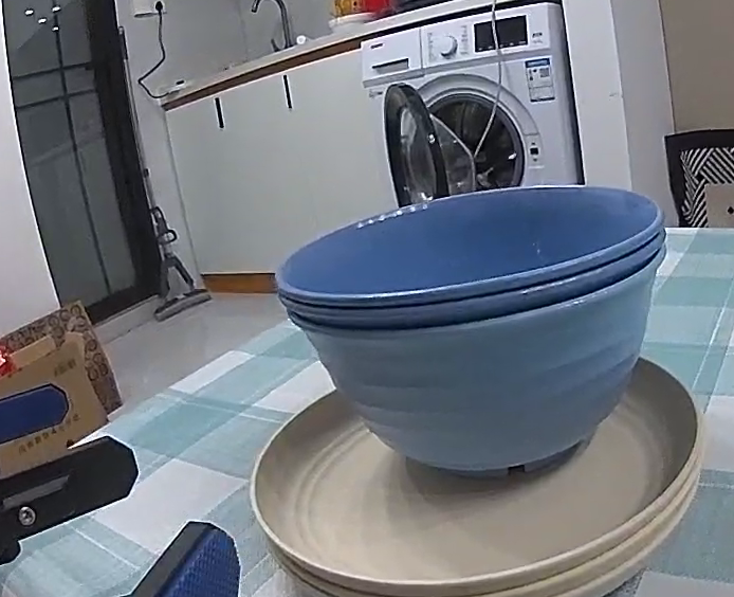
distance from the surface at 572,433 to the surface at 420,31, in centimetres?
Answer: Roughly 164.5 centimetres.
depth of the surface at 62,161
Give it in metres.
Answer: Around 2.372 metres.
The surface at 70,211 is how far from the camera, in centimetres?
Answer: Estimated at 242.3 centimetres.
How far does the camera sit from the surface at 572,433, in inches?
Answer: 9.5 inches from the camera.
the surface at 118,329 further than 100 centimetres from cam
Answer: Yes
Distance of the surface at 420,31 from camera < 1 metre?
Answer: No
